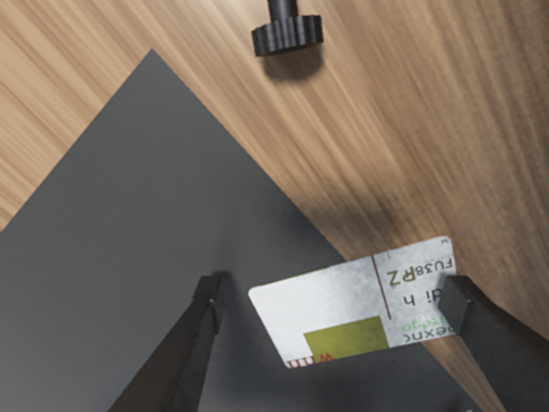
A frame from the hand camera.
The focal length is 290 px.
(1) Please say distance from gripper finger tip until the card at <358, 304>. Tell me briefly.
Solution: About 2.1 cm from the card at <358, 304>.
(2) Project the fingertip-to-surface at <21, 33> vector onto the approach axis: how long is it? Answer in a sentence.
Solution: The surface at <21, 33> is 1.1 cm ahead.
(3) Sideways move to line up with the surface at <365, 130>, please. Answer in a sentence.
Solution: My estimate is 0.8 cm right.
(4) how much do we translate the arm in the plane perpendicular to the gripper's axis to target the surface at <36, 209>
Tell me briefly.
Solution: Roughly 11.9 cm left and 3.0 cm up.
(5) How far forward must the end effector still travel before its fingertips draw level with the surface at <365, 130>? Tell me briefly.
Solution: Approximately 0.8 cm.
